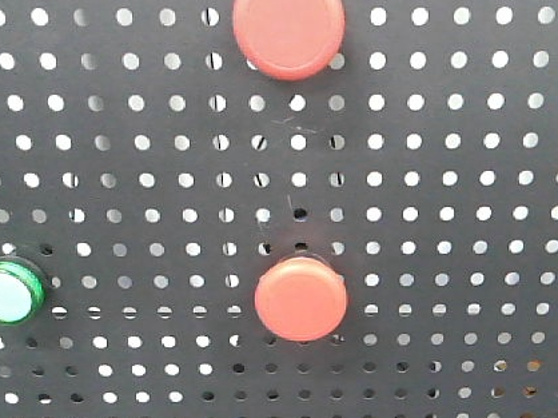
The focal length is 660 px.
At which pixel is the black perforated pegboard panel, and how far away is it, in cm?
(534, 195), 28.0 cm
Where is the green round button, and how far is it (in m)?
(2, 291), 0.283 m
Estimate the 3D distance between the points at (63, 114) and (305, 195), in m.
0.102
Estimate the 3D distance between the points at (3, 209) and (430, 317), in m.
0.193
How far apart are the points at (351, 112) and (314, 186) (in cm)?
3.4
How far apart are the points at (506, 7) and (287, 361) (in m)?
0.179
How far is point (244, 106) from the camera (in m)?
0.261
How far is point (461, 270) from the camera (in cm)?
29.3
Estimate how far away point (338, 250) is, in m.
0.289
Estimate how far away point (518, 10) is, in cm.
24.9
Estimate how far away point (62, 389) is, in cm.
32.1
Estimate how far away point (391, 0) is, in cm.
24.7
